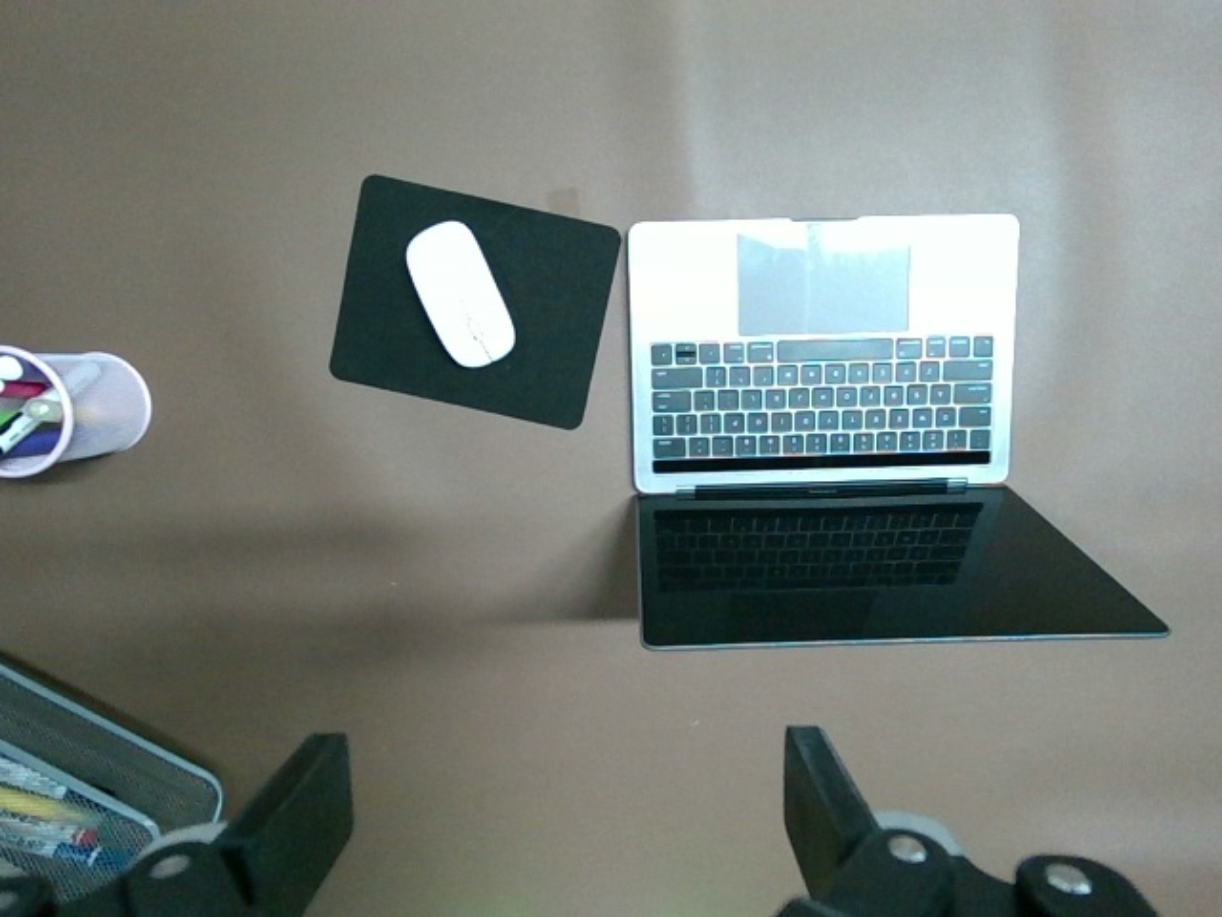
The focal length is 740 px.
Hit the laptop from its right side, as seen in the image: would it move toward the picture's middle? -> yes
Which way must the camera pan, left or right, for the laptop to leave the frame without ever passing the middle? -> left
